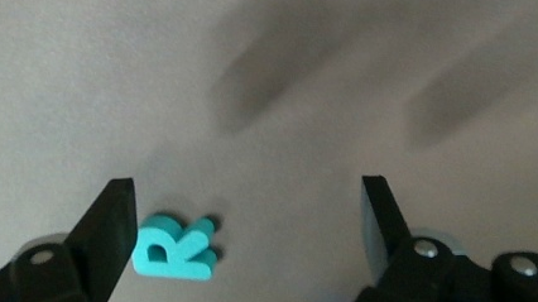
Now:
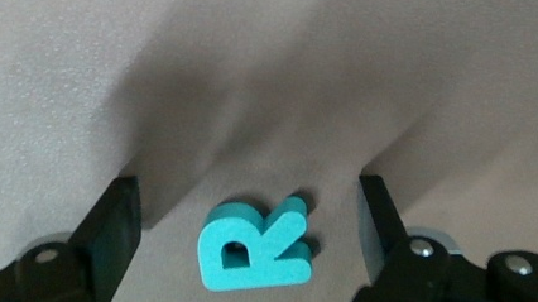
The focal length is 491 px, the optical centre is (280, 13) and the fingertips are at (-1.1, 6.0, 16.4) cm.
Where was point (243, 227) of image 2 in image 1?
[163, 236]
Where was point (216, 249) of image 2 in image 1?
[144, 247]
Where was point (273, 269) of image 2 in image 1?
[183, 267]
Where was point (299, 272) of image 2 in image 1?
[202, 271]
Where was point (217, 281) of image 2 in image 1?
[144, 268]
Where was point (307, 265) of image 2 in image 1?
[208, 268]
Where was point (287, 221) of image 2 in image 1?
[194, 237]
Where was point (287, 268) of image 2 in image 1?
[193, 267]
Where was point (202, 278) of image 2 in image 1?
[133, 265]
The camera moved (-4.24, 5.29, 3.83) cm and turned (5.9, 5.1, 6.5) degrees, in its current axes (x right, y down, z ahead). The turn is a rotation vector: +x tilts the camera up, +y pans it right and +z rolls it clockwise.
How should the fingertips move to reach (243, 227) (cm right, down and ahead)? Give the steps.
Same point in image 1: (163, 236)
Lens distortion: small
With the camera's turn undone = (163, 236) rotated by (-5.9, -5.1, -6.5) degrees = (139, 322)
Parallax in x = 139 - 243 = -104 px
Pixels from centre = 139 - 280 = -141 px
Depth = (focal length × move right - pixels from centre × move ahead) / parallax = (491 × (-4.24) - (-141) × 3.83) / (-104) = (-2081.84 - (-540.03)) / (-104) = -1541.81 / (-104) = 14.8 cm
Right of the camera = (x - centre x) × depth / focal length = (243 - 280) × 14.8 / 491 = -1.1 cm
Down from the camera = (y - centre y) × depth / focal length = (227 - 13) × 14.8 / 491 = 6.5 cm
Offset = (right, down, depth) - fingertips = (-1.1, 6.5, 14.8) - (-1.1, 6.0, 16.4) = (0.0, 0.5, -1.6) cm
If I closed now, would that point be between the fingertips? yes
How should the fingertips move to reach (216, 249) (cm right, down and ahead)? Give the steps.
Same point in image 1: (144, 247)
Lens distortion: small
With the camera's turn undone = (144, 247) rotated by (-5.9, -5.1, -6.5) degrees = (119, 338)
Parallax in x = 119 - 216 = -97 px
Pixels from centre = 119 - 280 = -161 px
Depth = (focal length × move right - pixels from centre × move ahead) / parallax = (491 × (-4.24) - (-161) × 3.83) / (-97) = (-2081.84 - (-616.63)) / (-97) = -1465.21 / (-97) = 15.1 cm
Right of the camera = (x - centre x) × depth / focal length = (216 - 280) × 15.1 / 491 = -2.0 cm
Down from the camera = (y - centre y) × depth / focal length = (249 - 13) × 15.1 / 491 = 7.3 cm
Offset = (right, down, depth) - fingertips = (-2.0, 7.3, 15.1) - (-1.1, 6.0, 16.4) = (-0.9, 1.3, -1.3) cm
If I closed now, would that point be between the fingertips? maybe
